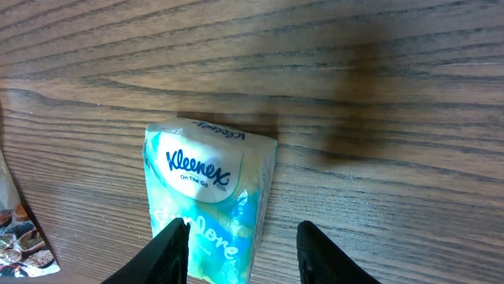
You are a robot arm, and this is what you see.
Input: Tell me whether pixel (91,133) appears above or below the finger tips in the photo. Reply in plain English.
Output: In the photo, pixel (91,133) is above the finger tips.
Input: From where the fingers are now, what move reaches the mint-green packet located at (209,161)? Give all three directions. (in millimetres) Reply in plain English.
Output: To get to the mint-green packet located at (209,161): 15mm to the left, 25mm up and 11mm forward.
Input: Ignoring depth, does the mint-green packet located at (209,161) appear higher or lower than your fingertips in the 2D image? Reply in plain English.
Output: The mint-green packet located at (209,161) is higher in the 2D image.
